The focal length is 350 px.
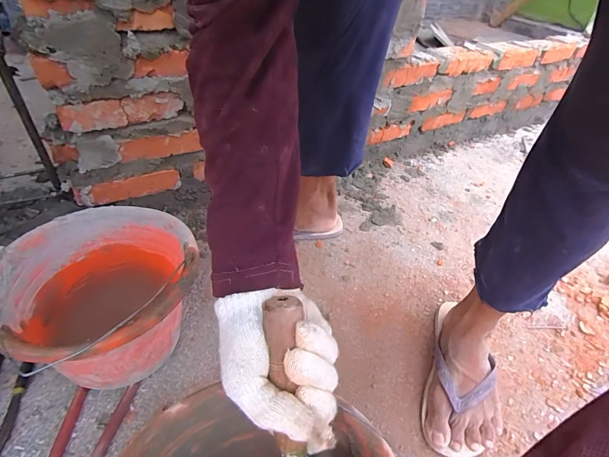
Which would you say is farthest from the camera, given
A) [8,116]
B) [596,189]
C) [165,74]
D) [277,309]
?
[8,116]

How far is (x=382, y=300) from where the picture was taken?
0.641 meters

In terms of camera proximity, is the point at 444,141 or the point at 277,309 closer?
the point at 277,309

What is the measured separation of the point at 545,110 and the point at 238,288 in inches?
64.10

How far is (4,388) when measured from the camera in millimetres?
454

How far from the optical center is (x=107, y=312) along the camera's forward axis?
543mm

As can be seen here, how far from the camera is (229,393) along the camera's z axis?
244mm

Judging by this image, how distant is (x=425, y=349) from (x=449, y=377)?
85 millimetres

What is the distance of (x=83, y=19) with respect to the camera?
18.77 inches

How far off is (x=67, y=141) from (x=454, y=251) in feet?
2.566

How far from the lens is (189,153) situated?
0.694 meters

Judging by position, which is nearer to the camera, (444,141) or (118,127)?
(118,127)

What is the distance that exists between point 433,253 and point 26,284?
28.07 inches

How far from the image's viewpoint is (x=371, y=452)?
0.300 m

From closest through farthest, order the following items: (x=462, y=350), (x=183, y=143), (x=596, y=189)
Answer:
1. (x=596, y=189)
2. (x=462, y=350)
3. (x=183, y=143)

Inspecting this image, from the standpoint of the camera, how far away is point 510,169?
1.089 metres

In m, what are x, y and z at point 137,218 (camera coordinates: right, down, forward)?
(-0.255, -0.015, 0.525)

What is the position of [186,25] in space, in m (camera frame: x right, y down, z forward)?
(-0.189, -0.324, 0.550)

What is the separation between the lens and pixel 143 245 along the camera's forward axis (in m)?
0.539

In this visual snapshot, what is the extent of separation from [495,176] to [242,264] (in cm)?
100.6

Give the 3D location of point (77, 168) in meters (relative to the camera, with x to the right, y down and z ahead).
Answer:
(-0.395, -0.104, 0.598)

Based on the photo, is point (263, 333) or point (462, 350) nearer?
point (263, 333)

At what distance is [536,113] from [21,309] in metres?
1.721
